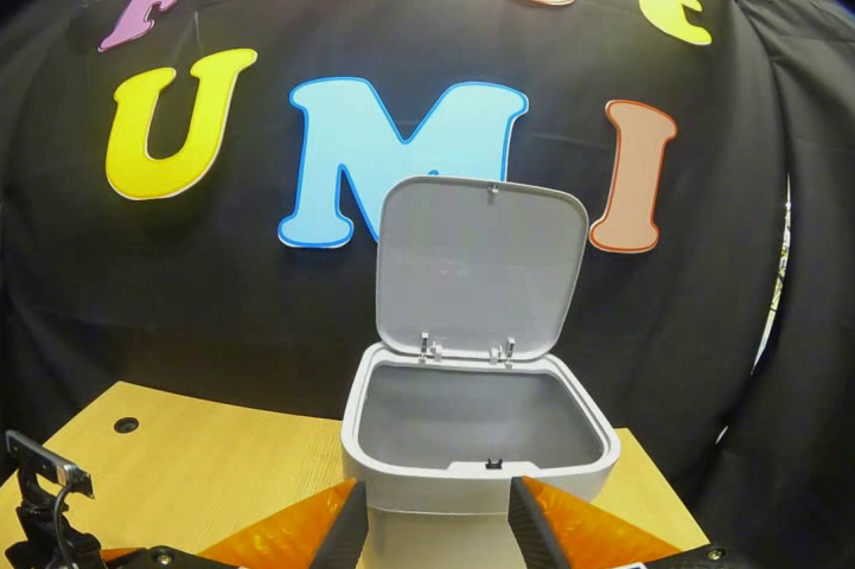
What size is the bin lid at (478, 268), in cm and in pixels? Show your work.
Real size ≈ 18.8 cm
Edges: (377, 261), (576, 276)
Size in pixels = √((576 − 377)² + (276 − 261)²) = 200 px
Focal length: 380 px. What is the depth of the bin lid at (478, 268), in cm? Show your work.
Distance = focal length × real size / size in pixels = 380 × 18.8 / 200 = 35.7 cm
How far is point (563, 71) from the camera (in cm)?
43.7
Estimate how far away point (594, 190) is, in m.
0.516
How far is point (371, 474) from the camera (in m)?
0.212
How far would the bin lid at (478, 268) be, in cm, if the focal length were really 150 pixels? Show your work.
Distance = focal length × real size / size in pixels = 150 × 18.8 / 200 = 14.1 cm
